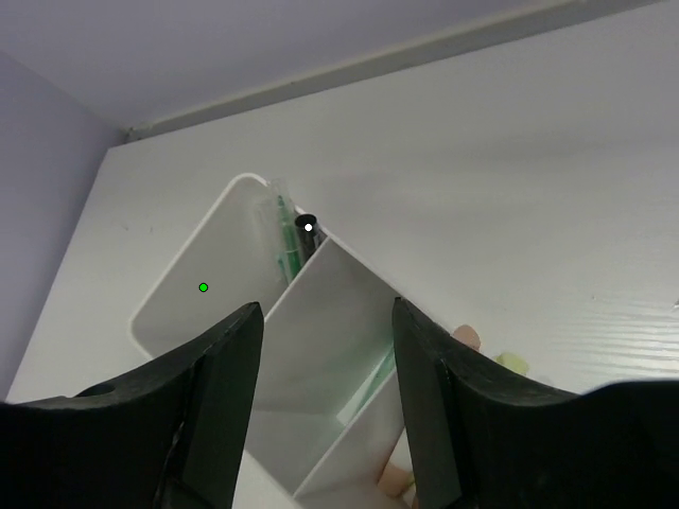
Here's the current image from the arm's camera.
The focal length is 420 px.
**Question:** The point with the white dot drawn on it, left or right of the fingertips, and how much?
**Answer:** 8 mm to the left

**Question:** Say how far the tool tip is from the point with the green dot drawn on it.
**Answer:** 83 mm

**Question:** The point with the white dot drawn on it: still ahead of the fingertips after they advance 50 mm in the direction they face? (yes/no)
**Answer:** No

